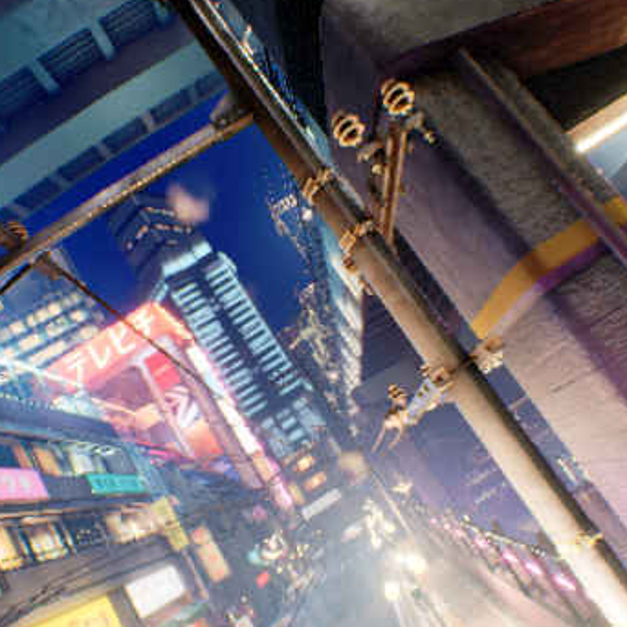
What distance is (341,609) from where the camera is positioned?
25.1 metres

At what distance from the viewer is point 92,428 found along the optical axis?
25.5 m

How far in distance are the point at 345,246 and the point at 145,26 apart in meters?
26.3

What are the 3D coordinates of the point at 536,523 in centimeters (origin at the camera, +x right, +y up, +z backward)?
(1768, -1695, -4687)

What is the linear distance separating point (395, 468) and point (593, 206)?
4604cm

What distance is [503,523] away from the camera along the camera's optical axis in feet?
178

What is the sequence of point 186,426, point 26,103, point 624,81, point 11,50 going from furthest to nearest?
point 186,426, point 26,103, point 11,50, point 624,81

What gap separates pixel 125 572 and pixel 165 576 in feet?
12.8

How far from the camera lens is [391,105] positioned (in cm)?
261

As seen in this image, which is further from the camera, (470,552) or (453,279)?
(470,552)

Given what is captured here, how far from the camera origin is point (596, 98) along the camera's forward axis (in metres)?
8.60

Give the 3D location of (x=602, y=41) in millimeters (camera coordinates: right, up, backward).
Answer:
(3876, 3642, -8464)

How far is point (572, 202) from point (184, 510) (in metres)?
33.9

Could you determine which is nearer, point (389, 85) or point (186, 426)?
point (389, 85)

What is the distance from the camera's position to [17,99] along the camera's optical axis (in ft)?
81.3

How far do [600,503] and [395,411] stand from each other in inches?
469

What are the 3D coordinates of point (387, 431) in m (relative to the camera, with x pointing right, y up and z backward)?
(4.68, -7.75, -37.64)

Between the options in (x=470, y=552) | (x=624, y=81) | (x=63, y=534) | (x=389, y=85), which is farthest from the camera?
(x=63, y=534)

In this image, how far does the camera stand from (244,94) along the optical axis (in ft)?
11.9

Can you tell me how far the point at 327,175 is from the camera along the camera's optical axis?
3.41 metres

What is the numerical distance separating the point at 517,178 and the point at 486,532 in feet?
17.4

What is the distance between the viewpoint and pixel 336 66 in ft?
27.8

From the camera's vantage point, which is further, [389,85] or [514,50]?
[514,50]
